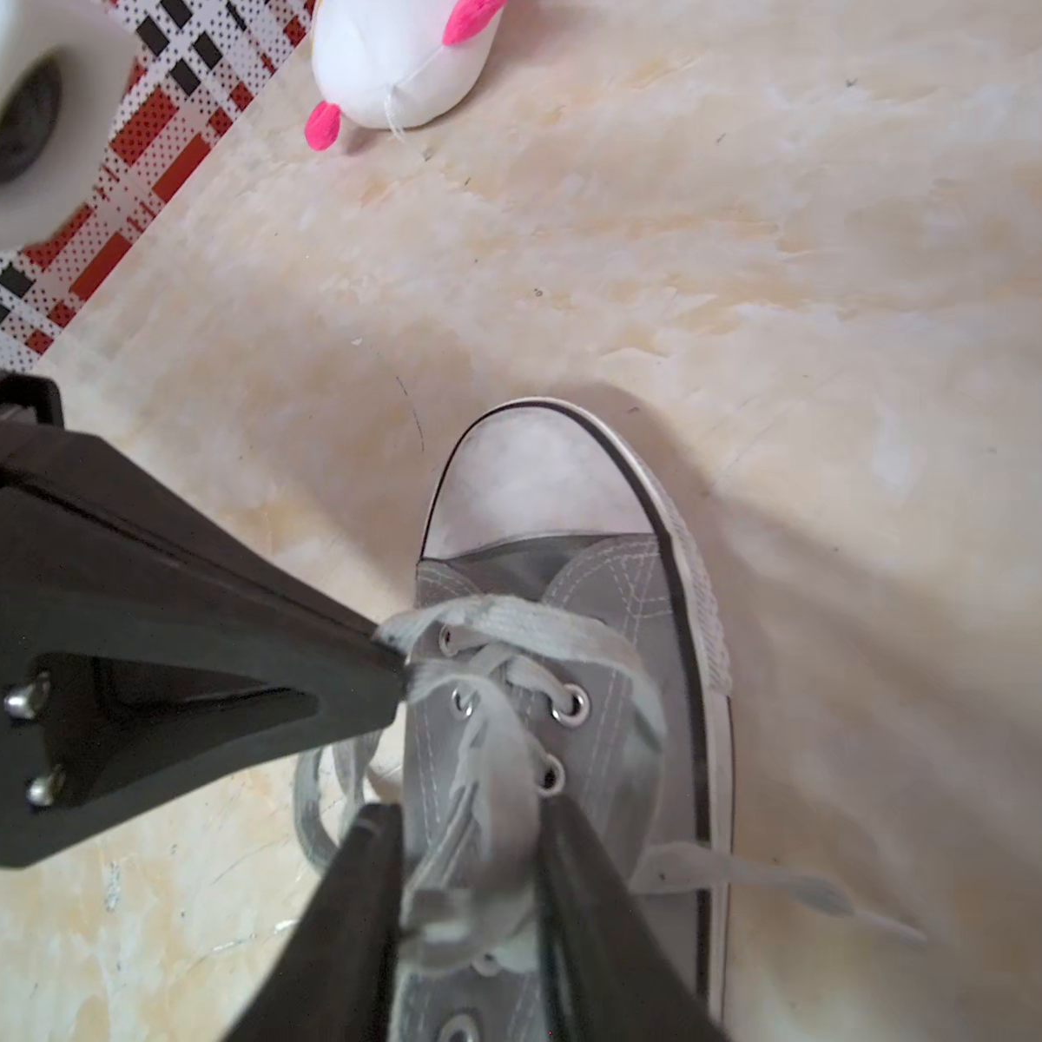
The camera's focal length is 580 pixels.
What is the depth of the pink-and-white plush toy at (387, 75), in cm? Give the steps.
Real size: about 9.4 cm
Endpoints: (314, 75), (479, 75)
Size in pixels = 479 - 314 = 165 px
Depth = focal length * real size / size in pixels = 580 * 9.4 / 165 = 33.0 cm
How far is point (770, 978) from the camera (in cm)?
13.7
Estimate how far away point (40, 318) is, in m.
0.529
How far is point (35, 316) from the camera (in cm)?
52.6
